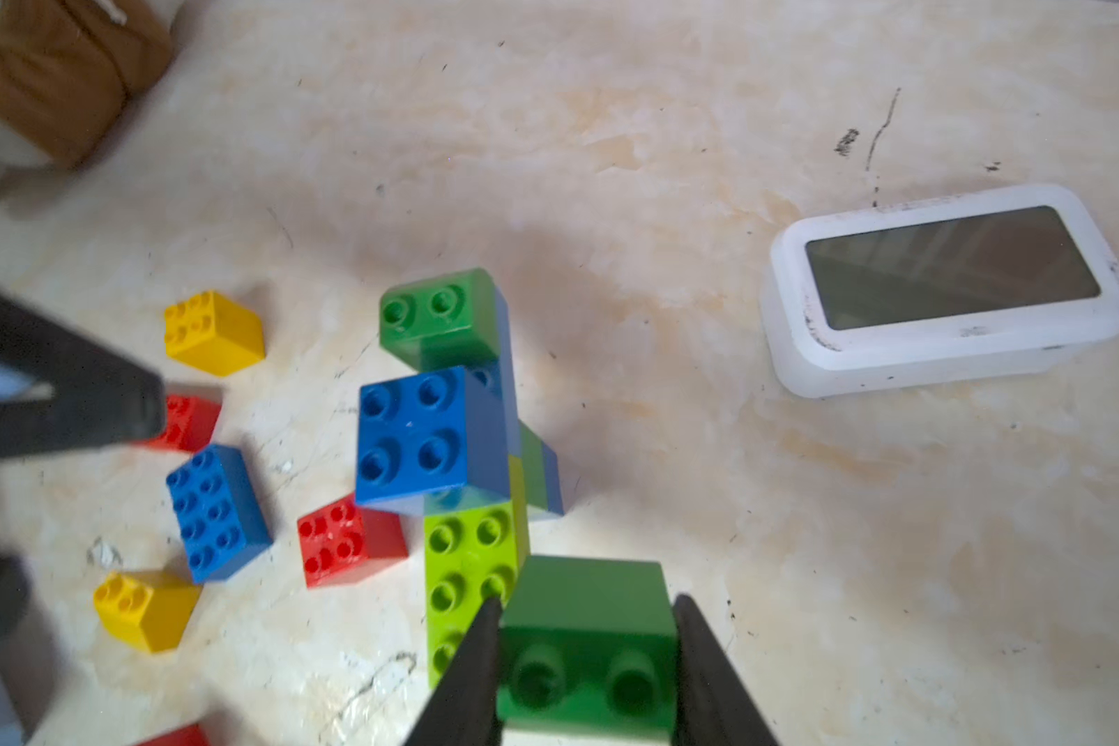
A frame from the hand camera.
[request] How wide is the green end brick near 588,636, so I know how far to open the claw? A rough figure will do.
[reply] 0.03 metres
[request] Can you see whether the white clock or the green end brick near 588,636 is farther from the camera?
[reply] the white clock
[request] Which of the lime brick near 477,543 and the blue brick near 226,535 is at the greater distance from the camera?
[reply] the blue brick
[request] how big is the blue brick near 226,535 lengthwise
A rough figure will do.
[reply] 0.07 metres
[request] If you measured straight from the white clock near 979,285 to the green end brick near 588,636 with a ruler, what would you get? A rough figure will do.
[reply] 0.22 metres
